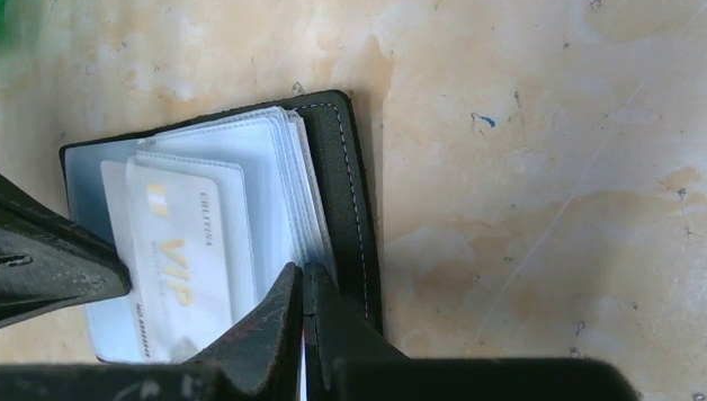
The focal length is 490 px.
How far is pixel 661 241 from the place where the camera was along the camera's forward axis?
0.358 feet

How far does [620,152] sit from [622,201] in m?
0.01

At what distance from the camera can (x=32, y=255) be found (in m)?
0.17

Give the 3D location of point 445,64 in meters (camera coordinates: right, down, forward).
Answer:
(0.023, -0.035, 0.127)

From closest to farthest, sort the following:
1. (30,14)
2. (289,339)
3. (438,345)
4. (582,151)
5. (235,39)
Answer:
(289,339) → (582,151) → (438,345) → (235,39) → (30,14)

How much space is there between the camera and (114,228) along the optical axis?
0.588 ft

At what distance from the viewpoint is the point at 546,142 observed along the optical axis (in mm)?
118

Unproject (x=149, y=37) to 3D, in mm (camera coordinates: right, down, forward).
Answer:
(-78, -62, 181)

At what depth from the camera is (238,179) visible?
0.15 meters

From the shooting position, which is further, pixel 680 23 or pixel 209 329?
pixel 209 329

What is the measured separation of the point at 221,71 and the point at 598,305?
0.13 meters

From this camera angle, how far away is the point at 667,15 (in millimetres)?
104

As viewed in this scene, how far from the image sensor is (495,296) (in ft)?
0.42

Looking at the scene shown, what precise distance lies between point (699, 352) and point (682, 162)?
41 mm

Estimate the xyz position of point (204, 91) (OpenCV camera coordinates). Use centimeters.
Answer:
(-5.3, -3.9, 17.1)

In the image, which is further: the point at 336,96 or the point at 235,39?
the point at 235,39

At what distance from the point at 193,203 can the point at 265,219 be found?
0.086ft

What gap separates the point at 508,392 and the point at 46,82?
9.96 inches

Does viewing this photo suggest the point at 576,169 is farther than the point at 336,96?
No

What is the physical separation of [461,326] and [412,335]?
1.5cm

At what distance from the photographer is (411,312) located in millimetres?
142

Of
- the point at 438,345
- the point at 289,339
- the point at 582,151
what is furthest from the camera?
the point at 438,345

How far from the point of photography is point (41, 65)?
0.726 feet
